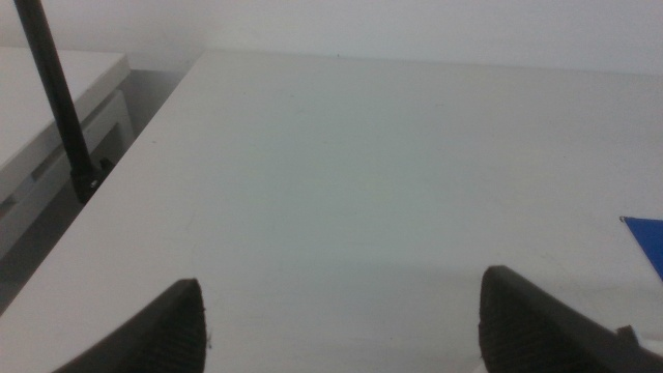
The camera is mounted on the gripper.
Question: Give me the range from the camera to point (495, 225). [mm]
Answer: 347 millimeters

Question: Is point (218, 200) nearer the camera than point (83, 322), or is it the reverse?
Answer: point (83, 322)

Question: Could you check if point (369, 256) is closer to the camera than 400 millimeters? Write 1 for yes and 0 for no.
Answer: 1

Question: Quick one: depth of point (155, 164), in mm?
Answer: 398 millimeters

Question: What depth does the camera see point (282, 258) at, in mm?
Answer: 311 millimeters

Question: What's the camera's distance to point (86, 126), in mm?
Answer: 508 millimeters

